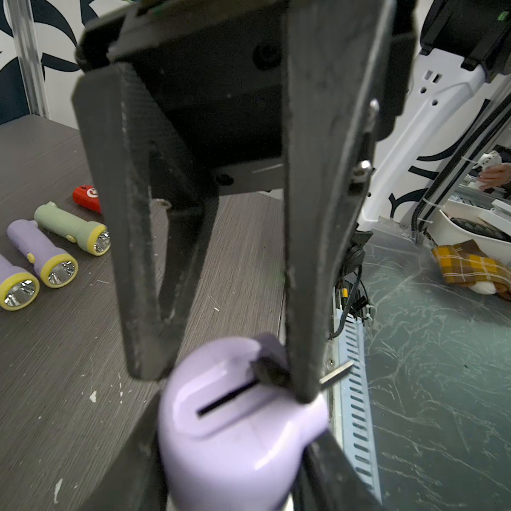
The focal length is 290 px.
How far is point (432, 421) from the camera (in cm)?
37.4
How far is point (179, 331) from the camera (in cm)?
8.6
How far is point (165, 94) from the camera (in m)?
0.089
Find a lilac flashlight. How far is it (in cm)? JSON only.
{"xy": [54, 263], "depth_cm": 37.0}
